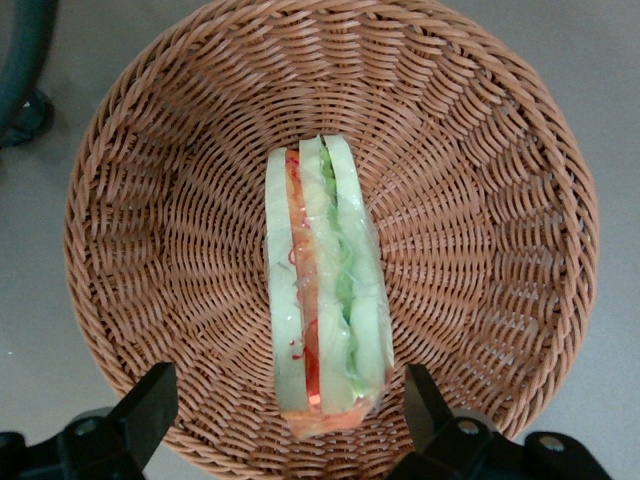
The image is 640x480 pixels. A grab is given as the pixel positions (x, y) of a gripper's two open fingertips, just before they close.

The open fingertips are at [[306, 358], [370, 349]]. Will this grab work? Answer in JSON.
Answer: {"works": false, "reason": "too_narrow"}

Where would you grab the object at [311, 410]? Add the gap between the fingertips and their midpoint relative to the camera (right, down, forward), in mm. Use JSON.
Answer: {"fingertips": [[242, 303], [418, 280]], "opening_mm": 82, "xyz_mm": [2, 21, 177]}

